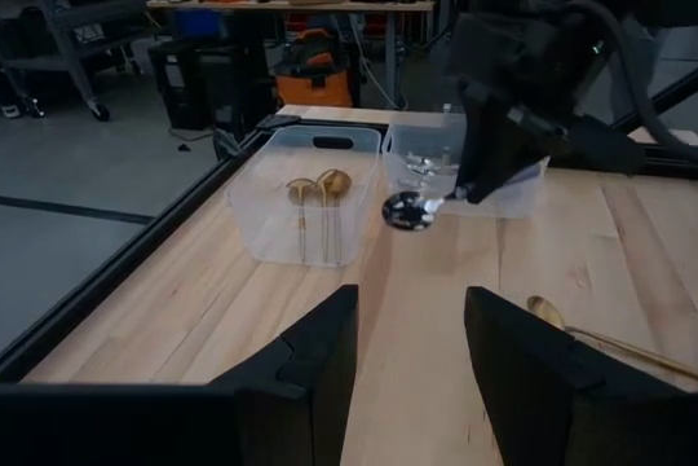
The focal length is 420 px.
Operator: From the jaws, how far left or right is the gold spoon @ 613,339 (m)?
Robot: 0.194 m right
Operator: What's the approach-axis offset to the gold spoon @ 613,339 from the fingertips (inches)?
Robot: 8.6 in
